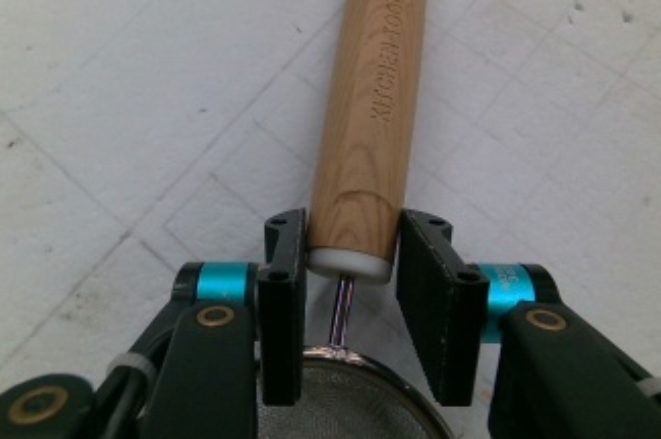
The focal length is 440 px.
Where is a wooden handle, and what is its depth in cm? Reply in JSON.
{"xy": [361, 179], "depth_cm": 8.9}
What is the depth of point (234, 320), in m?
0.07
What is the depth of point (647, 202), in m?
0.12
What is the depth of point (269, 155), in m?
0.12
